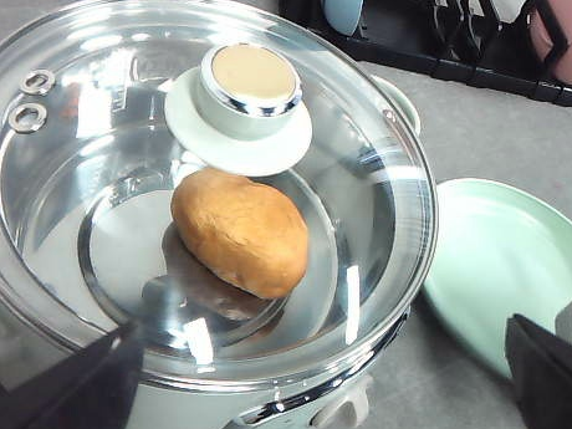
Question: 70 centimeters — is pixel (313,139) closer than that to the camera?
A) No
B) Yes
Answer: B) Yes

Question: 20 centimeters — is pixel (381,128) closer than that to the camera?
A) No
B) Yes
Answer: A) No

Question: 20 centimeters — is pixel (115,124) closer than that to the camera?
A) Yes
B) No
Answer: B) No

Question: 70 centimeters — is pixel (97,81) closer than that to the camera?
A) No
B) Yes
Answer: B) Yes

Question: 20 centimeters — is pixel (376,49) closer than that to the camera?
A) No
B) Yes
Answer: A) No

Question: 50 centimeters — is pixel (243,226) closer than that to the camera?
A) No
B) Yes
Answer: B) Yes

